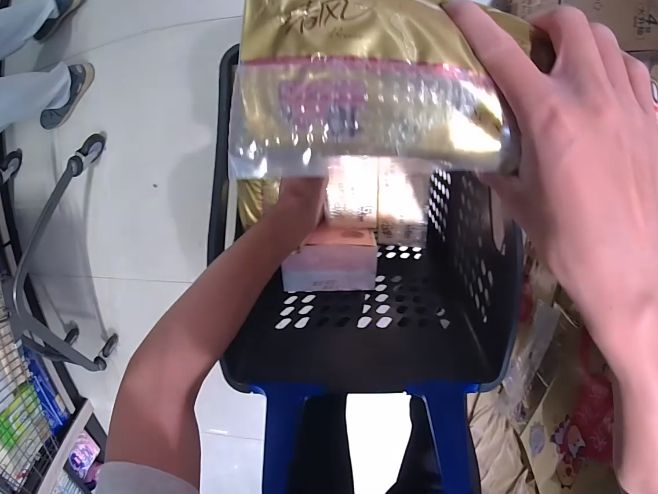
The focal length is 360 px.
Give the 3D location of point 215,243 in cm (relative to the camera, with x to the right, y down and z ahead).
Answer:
(-14.1, -0.6, 43.1)

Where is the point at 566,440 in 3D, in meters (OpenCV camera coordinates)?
(0.362, 0.289, 0.400)

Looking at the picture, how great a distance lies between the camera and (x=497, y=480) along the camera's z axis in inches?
23.70

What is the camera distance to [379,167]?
0.605 meters

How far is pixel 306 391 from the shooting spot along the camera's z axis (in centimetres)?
45.0

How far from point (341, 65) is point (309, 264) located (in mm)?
441

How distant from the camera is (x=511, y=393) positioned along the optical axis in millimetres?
605

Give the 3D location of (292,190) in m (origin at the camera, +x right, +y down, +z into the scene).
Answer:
(-0.041, -0.064, 0.404)

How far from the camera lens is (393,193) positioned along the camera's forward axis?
0.619 metres

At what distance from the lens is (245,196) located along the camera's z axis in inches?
19.02

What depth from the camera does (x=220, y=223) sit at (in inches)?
17.34

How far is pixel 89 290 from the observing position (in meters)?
1.148

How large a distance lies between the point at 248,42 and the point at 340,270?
18.47 inches

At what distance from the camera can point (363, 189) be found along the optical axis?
60.8cm
